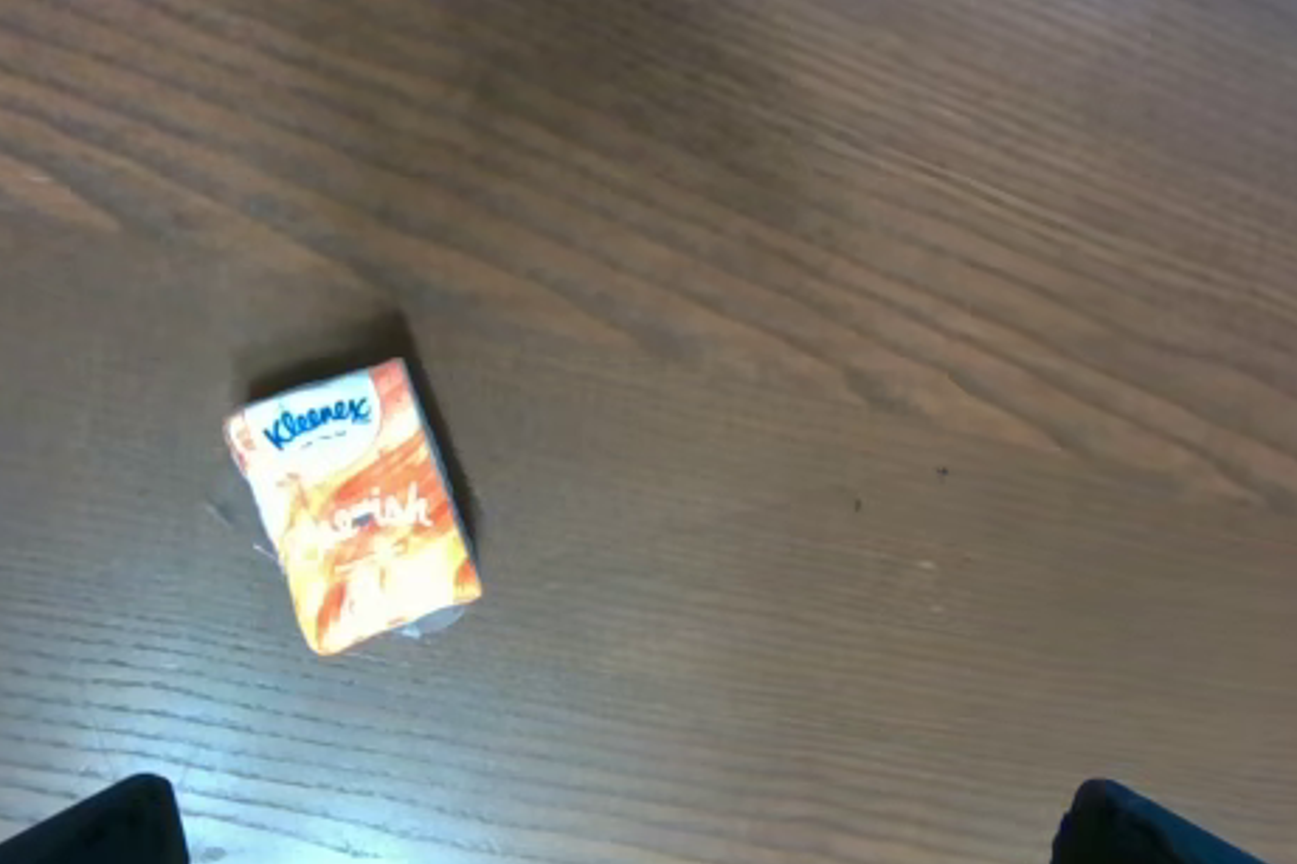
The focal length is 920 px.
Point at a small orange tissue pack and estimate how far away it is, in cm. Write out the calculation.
Position in the image: (333, 446)
Endpoints: (309, 385), (401, 630)
Apparent span = √((401 - 309)² + (630 - 385)²) = 262 px
Real span ≈ 7.4 cm
Distance = focal length · real span / apparent span = 920 · 7.4 / 262 = 26.0 cm
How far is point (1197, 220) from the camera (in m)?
0.371
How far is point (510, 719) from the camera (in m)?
0.309
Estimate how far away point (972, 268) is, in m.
0.343
